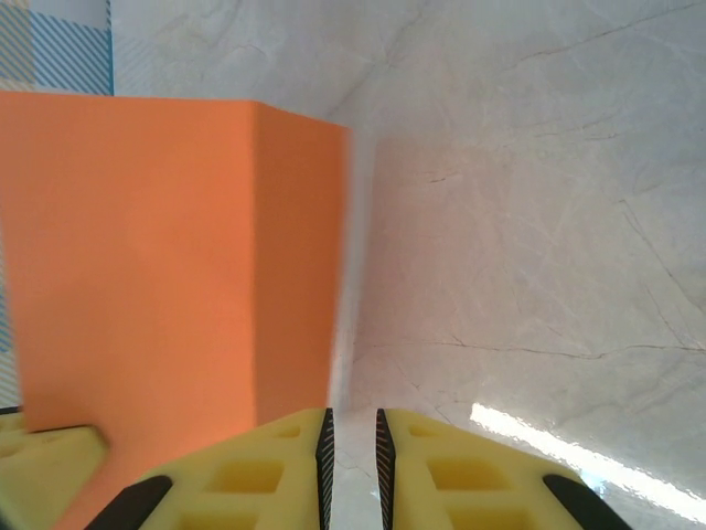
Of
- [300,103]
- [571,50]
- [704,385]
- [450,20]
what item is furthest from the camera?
[300,103]

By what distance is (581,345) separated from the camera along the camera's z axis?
0.169 m

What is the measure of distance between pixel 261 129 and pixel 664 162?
137mm

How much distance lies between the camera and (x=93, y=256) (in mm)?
159

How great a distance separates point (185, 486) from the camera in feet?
0.201

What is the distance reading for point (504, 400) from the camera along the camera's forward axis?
195mm

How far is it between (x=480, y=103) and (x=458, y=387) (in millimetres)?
133

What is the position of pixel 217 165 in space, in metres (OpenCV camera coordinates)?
(-0.045, -0.035, 0.149)

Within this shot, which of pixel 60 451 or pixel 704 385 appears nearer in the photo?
pixel 704 385

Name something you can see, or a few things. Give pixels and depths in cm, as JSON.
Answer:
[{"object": "paper", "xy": [166, 254], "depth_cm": 15.9}]

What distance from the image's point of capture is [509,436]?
0.195 m

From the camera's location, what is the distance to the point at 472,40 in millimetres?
191

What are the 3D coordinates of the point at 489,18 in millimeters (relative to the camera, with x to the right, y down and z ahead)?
(61, -107, 185)

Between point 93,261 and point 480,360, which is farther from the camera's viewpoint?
point 480,360

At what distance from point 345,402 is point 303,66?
0.709 feet

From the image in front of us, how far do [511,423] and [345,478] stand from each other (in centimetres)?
13.4

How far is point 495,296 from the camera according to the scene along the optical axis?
19.4 centimetres

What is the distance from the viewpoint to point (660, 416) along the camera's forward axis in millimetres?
152
